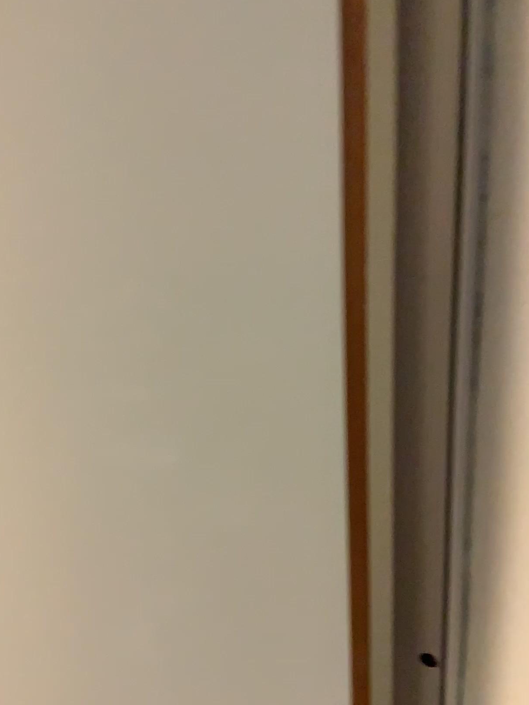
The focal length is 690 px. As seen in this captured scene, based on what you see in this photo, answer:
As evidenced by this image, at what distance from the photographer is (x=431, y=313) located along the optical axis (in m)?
0.60

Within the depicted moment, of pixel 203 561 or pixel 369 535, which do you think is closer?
pixel 203 561

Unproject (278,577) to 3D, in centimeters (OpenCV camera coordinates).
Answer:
(1, 17, 51)

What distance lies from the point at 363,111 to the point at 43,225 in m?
0.24

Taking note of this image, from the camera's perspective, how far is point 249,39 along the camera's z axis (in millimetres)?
404

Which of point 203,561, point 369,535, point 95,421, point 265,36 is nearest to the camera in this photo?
point 265,36

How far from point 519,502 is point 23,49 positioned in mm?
463

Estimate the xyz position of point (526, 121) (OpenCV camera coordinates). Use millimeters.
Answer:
(173, -153, 461)

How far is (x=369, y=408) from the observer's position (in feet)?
2.39

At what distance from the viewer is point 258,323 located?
1.49 feet

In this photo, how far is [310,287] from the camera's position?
45 cm

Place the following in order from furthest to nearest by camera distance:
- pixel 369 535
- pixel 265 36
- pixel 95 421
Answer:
pixel 369 535 > pixel 95 421 > pixel 265 36

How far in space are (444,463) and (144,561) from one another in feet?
0.81

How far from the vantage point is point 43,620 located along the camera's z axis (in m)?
0.51

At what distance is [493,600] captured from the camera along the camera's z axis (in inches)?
22.3

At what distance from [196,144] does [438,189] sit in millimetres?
196

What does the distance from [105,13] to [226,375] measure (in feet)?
0.75

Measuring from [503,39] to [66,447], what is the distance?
0.39 m

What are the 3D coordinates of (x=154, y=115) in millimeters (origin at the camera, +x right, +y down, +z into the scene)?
(-65, -140, 412)

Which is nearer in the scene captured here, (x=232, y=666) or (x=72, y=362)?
(x=72, y=362)

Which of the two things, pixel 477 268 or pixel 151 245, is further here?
pixel 477 268

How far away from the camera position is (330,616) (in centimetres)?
52

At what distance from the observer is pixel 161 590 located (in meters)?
0.51
